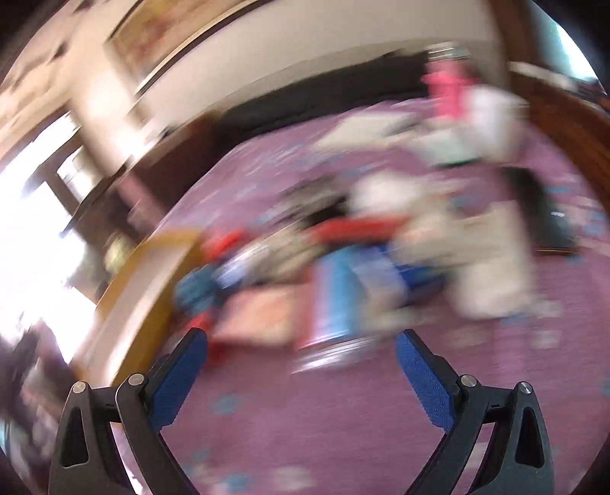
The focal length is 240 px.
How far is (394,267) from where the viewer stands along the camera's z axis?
0.163 meters

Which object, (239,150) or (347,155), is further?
(239,150)

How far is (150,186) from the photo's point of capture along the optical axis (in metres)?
1.161

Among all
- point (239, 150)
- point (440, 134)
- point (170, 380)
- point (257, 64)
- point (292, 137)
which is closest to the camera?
point (170, 380)

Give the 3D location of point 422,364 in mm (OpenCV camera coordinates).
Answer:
(50, 42, 80)

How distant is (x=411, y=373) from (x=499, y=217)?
19.1cm

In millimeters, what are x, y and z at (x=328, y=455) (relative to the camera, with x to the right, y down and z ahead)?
(18, 136, 123)

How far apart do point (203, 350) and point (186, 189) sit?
161.4cm

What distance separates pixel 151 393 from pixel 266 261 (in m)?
0.192

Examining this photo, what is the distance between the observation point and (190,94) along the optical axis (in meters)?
1.522

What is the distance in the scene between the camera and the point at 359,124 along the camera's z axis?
1.510 ft

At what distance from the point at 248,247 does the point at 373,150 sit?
287 mm

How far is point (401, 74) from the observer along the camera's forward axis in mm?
941

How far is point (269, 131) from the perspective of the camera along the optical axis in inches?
56.91

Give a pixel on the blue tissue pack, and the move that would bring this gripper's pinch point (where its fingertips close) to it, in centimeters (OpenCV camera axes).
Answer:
(336, 297), offset (2.4, -1.1, 4.0)

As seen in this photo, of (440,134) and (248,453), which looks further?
(440,134)

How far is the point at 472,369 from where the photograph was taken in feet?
0.402

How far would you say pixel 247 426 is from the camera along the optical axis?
0.156 meters
